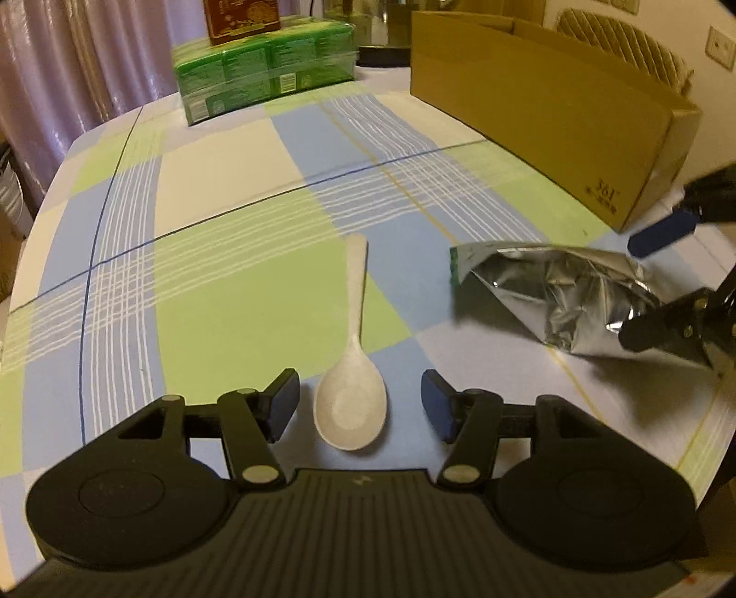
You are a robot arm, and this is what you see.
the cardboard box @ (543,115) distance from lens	26.5 centimeters
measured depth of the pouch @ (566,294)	16.0 centimeters
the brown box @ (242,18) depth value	35.1 centimeters
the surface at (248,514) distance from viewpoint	4.7 centimeters
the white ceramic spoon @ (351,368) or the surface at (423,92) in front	the white ceramic spoon @ (351,368)
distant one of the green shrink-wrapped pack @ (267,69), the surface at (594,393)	the green shrink-wrapped pack @ (267,69)
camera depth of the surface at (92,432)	15.4 centimeters
